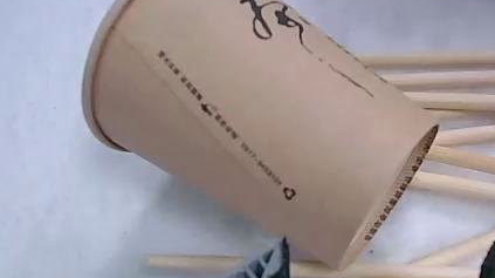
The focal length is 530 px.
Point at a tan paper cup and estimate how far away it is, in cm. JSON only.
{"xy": [210, 80], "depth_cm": 12.3}
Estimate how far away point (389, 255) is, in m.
0.165
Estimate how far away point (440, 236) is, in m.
0.164
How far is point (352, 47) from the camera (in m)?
0.192
